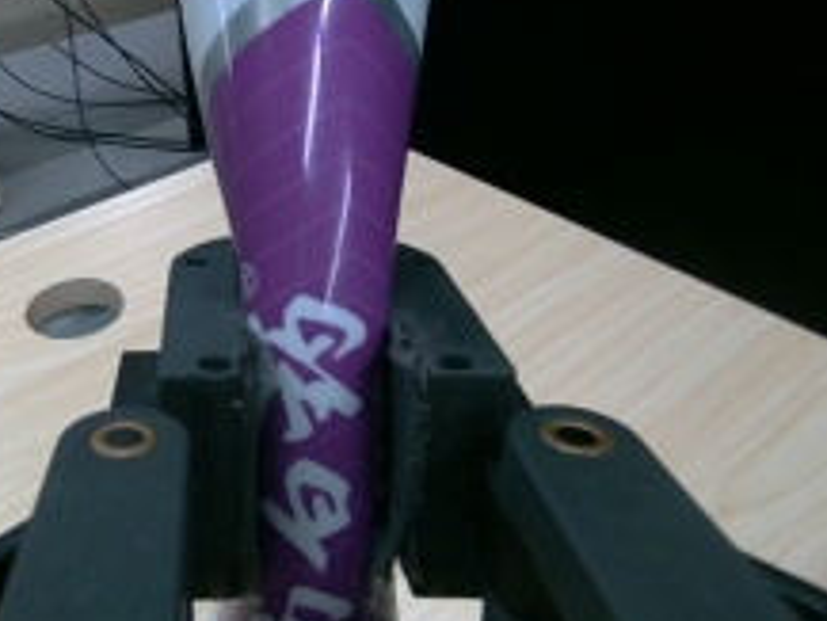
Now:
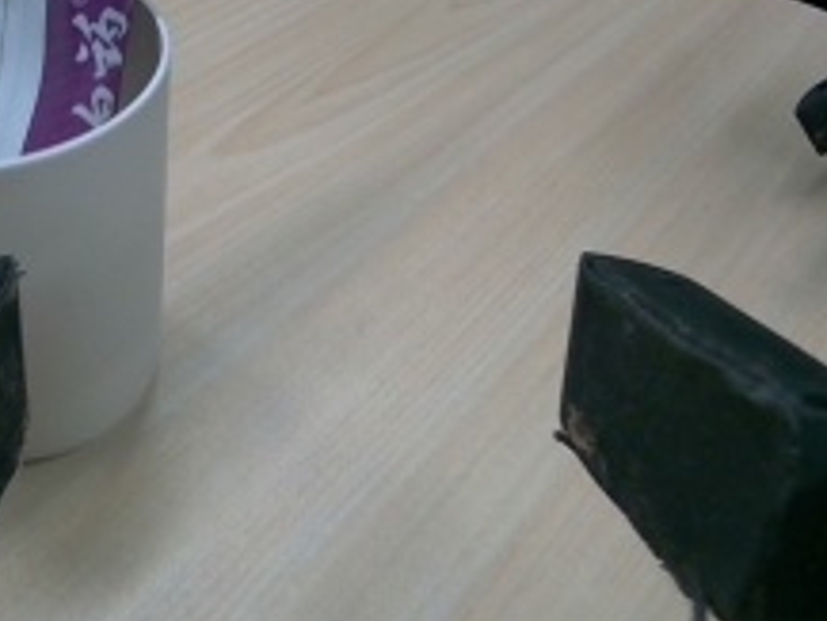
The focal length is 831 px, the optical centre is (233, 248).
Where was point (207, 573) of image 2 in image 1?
out of view
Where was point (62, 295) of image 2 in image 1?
out of view
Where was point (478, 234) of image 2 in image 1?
out of view
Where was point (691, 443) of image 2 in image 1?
on the gripper
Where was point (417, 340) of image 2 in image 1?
out of view
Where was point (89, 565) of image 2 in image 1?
out of view
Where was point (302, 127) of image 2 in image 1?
out of view
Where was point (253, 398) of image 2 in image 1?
out of view
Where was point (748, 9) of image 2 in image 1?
out of view
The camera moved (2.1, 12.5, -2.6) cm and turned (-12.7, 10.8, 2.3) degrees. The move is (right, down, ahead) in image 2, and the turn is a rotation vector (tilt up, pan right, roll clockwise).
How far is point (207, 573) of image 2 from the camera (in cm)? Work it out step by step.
Match in image 1: out of view, so can't triangulate
Depth by eye ≈ 18.8 cm
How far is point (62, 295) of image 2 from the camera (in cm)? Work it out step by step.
Match in image 1: out of view, so can't triangulate
Depth by eye ≈ 16.4 cm
